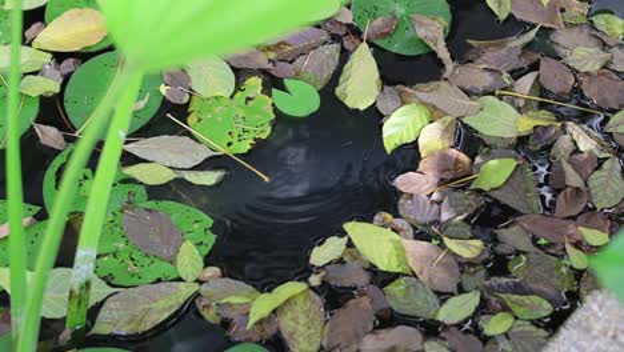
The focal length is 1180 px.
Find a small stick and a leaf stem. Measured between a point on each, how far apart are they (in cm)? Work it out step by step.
Small stick: pixel (547, 102), depth ≈ 115.4 cm
Leaf stem: pixel (220, 148), depth ≈ 110.0 cm
Offset across the image ≈ 31.8 cm
Depth offset = 115.4 - 110.0 = 5.4 cm
Straight-line distance = sqrt(offset across the image^2 + depth offset^2) = sqrt(31.8^2 + 5.4^2) = 32.3 cm
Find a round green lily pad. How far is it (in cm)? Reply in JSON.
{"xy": [143, 263], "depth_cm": 102.3}
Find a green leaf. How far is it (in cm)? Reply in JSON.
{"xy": [142, 308], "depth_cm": 99.4}
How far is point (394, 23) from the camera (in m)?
1.192
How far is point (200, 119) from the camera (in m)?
1.118
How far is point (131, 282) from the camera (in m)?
1.011
